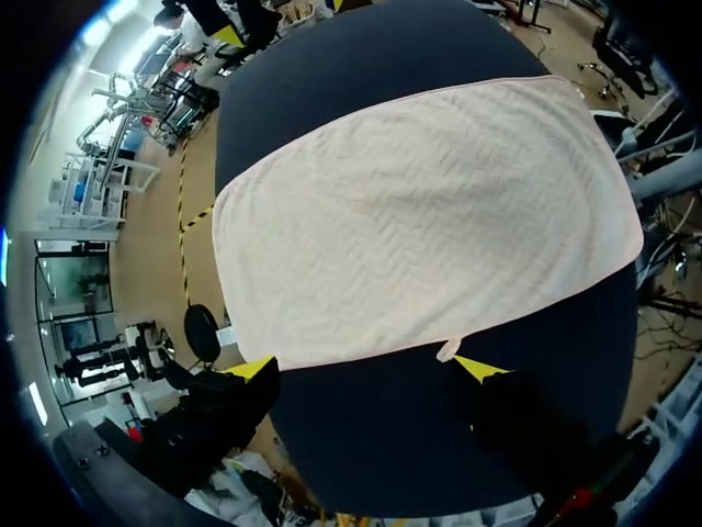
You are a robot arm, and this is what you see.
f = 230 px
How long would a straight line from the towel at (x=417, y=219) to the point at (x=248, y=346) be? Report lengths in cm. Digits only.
32.1

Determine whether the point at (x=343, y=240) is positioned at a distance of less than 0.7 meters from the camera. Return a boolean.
True

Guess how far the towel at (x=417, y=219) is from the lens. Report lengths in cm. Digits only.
26.5

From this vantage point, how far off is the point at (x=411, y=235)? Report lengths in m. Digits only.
0.268

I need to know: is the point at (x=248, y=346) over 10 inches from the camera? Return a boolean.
True

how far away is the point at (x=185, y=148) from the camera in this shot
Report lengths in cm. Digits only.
145.3

